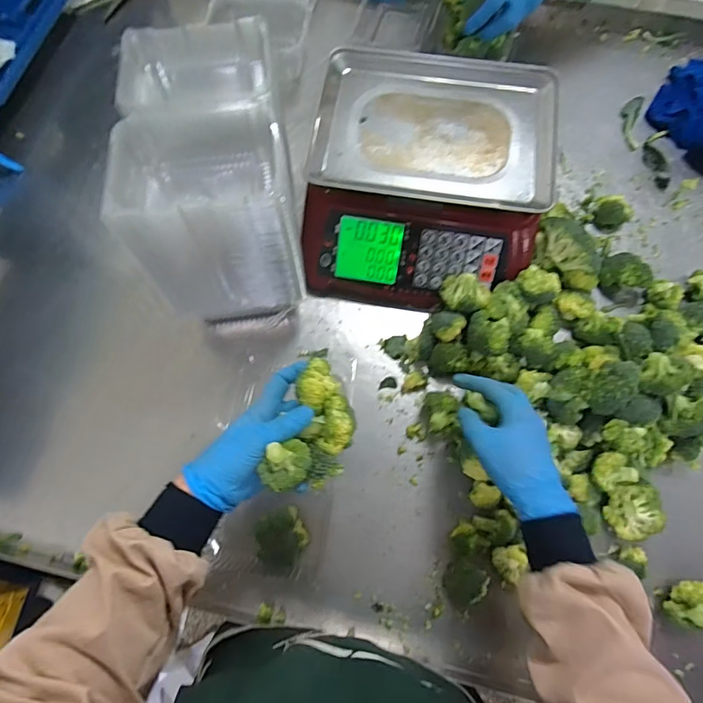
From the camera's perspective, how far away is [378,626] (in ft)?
1.777

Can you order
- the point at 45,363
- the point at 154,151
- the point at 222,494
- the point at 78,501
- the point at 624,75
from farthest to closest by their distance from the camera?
the point at 624,75 → the point at 45,363 → the point at 78,501 → the point at 154,151 → the point at 222,494

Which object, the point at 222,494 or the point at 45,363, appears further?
the point at 45,363

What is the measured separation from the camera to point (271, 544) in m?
0.523

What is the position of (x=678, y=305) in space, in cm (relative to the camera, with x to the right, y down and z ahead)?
(45.5, -6.5, 63.0)

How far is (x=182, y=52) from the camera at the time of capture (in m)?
0.551

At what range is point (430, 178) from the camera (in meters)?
0.600

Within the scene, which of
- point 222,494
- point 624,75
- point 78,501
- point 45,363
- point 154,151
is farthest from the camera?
point 624,75

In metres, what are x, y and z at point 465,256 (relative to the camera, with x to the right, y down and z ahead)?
(0.156, -0.131, 0.620)

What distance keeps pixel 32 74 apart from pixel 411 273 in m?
0.745

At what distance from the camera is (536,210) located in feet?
1.888

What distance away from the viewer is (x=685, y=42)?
2.648ft

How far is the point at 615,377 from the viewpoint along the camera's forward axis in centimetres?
53.6

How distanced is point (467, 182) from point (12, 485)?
2.395ft

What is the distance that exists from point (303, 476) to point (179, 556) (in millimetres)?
120

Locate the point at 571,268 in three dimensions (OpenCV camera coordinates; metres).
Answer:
(0.306, -0.115, 0.630)

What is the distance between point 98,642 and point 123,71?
1.923 ft

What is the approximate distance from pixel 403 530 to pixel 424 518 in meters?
0.032

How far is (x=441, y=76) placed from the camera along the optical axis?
0.648m

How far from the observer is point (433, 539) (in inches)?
22.48

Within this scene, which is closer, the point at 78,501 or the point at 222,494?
the point at 222,494

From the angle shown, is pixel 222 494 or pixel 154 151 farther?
pixel 154 151

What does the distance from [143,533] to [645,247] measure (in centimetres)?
77.2
